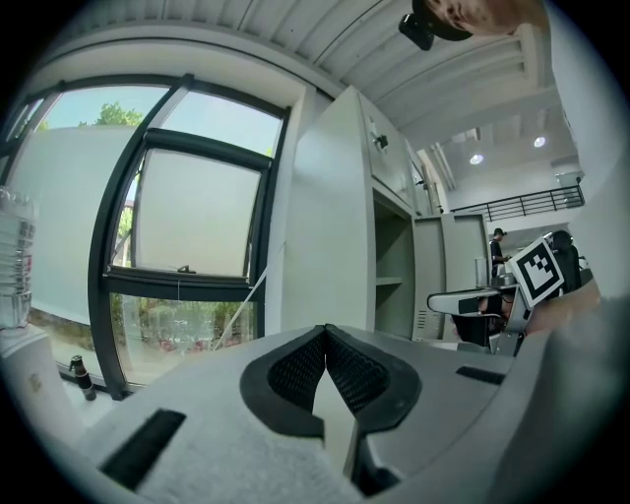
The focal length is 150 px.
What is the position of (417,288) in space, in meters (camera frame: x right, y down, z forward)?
(0.318, 0.118, 0.416)

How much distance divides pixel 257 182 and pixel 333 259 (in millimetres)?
891

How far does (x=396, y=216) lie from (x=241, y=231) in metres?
0.86

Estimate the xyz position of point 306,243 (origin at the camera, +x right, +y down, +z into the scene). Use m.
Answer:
(-0.036, -0.027, 0.465)

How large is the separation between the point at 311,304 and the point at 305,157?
0.58 m

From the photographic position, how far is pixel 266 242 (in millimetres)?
810

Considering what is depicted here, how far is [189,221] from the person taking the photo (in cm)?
70.7

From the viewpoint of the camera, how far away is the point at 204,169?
2.412 feet

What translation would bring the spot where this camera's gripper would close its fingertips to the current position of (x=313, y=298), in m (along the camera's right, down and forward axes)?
(-0.020, 0.076, 0.291)

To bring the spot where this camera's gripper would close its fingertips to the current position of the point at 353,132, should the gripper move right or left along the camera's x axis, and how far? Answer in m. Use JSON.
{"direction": "right", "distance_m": 0.090}

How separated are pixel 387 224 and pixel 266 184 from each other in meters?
0.76

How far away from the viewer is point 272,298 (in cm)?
67.6

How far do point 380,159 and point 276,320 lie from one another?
71.7 cm

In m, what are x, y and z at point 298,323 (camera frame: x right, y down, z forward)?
(-0.062, 0.231, 0.451)

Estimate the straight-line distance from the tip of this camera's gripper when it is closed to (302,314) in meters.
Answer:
0.36

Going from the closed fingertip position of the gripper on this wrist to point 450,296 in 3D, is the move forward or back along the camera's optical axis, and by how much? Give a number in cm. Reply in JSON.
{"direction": "forward", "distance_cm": 5.1}

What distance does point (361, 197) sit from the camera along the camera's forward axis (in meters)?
0.30

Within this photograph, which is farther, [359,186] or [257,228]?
[257,228]

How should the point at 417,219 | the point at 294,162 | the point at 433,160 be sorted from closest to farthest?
the point at 417,219
the point at 294,162
the point at 433,160

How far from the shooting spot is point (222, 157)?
29.35 inches

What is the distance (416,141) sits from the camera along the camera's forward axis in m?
1.27

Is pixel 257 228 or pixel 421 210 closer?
pixel 421 210

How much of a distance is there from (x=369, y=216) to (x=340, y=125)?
0.35 m

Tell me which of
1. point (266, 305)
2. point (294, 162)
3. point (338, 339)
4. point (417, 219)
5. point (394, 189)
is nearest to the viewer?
point (338, 339)

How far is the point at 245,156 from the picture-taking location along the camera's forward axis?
789 millimetres

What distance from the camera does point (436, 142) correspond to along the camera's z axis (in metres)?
1.18

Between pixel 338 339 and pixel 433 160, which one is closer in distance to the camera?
pixel 338 339
